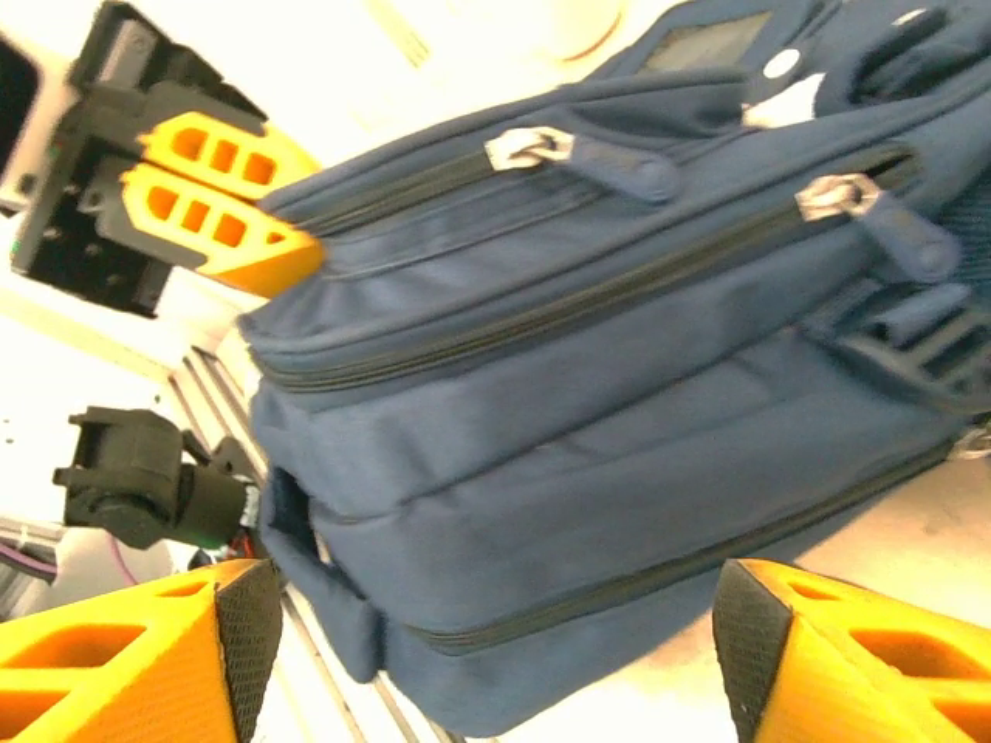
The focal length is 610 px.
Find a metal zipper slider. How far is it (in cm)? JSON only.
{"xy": [641, 174], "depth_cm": 14.9}
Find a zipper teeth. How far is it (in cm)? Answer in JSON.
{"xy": [635, 587], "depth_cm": 17.5}
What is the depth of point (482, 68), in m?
0.63
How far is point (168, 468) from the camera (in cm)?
45.1
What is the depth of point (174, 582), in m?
0.08
